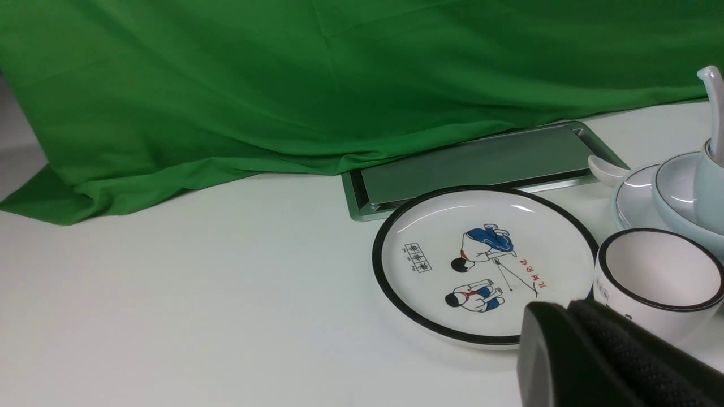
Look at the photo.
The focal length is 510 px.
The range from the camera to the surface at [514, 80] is 58.2 cm.
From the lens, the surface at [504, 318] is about 40.2 cm away.
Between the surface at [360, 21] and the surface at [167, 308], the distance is 33.1 cm.
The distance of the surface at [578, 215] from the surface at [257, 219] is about 32.1 cm.
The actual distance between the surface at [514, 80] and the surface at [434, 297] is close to 29.3 cm.
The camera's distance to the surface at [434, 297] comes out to 42.5 cm.
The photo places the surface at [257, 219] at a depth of 53.5 cm.
